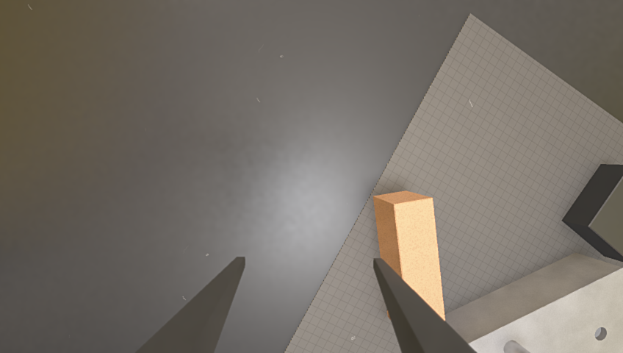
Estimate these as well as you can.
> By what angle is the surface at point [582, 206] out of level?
90 deg
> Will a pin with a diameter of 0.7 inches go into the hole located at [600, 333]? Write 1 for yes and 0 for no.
0
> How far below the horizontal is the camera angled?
81 deg
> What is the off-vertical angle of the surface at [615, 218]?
90 deg
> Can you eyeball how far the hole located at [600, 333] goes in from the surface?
0.2 inches
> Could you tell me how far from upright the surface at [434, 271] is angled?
90 deg
